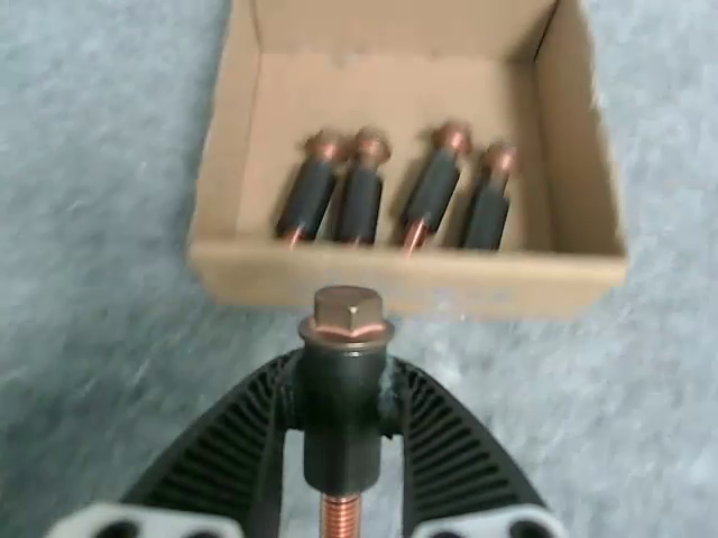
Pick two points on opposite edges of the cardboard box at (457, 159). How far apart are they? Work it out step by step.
True span ~ 15.8 cm
Opposite edges: (203, 159), (608, 159)
Span in pixels = 608 - 203 = 405 px
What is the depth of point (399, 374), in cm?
11.3
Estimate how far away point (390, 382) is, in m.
0.111
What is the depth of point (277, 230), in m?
0.222
